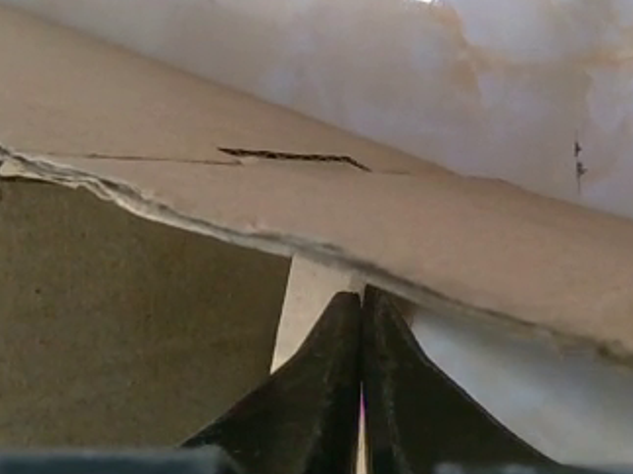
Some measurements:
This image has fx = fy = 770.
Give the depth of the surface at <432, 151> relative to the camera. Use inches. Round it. 6 in.
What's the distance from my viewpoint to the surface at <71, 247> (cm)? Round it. 10 cm.
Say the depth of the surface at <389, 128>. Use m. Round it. 0.15 m.
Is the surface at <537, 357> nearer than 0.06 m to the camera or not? No.
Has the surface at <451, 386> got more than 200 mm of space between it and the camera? No.
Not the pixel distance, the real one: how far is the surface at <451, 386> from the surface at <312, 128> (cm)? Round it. 7 cm.
